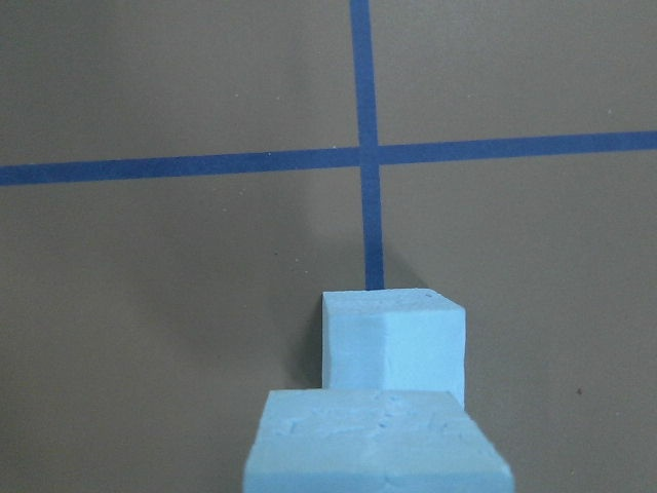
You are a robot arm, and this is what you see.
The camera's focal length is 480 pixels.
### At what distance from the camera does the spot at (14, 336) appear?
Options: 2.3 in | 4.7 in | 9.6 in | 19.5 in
9.6 in

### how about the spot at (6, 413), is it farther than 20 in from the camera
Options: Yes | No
No

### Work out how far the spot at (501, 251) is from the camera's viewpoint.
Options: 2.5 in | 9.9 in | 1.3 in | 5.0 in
9.9 in

